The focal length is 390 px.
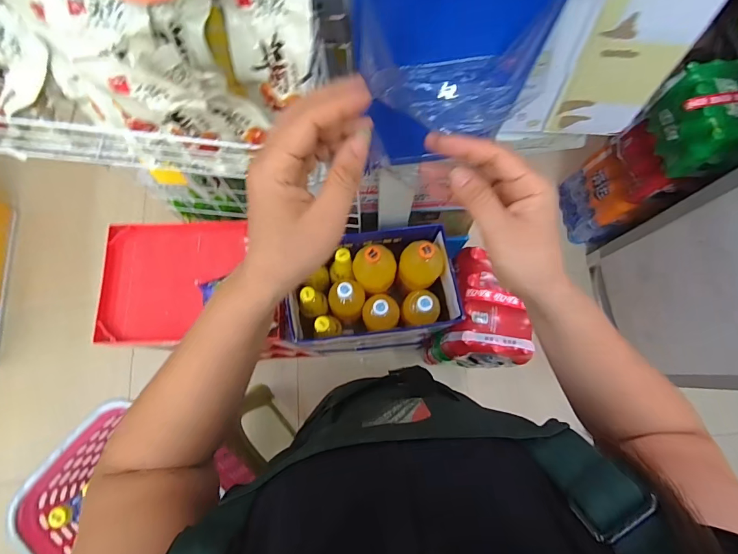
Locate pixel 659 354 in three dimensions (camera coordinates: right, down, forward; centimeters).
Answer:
(94.8, 25.3, 128.5)

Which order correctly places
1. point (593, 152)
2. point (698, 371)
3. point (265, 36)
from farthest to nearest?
point (593, 152) → point (698, 371) → point (265, 36)

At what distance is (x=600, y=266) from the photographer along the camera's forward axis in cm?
141.2

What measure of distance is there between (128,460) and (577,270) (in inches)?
64.26

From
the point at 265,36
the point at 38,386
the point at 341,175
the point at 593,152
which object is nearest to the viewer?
the point at 341,175

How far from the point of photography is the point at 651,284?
123.5 cm

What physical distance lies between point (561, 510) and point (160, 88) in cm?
36.1

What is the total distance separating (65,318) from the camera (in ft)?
5.07

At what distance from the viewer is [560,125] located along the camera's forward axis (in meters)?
0.53

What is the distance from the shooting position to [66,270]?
155.7cm

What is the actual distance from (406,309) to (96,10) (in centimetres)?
64.8

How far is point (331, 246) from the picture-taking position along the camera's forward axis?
9.81 inches

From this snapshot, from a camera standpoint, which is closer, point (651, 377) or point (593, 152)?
point (651, 377)

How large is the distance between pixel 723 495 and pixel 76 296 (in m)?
1.92

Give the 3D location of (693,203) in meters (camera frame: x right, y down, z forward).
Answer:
(0.845, -0.192, 1.024)

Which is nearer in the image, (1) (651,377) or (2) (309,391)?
(1) (651,377)

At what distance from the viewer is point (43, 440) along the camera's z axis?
4.973 ft

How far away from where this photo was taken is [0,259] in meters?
1.45

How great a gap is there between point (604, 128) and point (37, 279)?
1.87 metres

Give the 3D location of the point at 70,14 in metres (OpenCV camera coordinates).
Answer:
(-0.228, -0.201, 0.301)

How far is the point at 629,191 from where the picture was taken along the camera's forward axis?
122.1 centimetres

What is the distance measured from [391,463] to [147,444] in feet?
0.61

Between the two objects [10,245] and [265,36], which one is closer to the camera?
[265,36]
